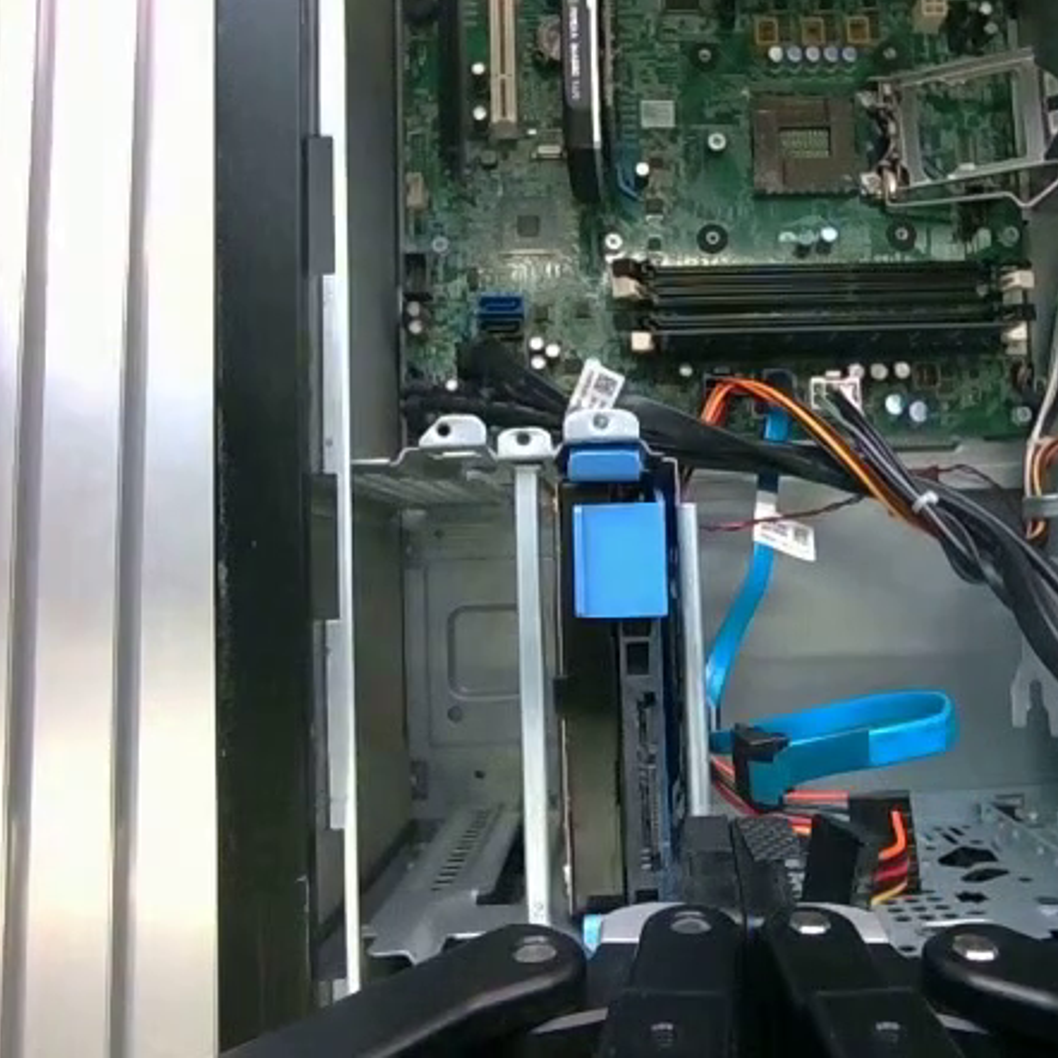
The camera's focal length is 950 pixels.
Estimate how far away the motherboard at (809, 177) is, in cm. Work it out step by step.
Physical size ≈ 24.2 cm
Endpoints: (403, 177), (1032, 177)
Size in pixels = 1032 - 403 = 629 px
Distance = focal length * physical size / size in pixels = 950 * 24.2 / 629 = 36.6 cm
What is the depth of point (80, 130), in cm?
38.3
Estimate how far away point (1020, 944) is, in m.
0.114
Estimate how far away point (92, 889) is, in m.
0.356
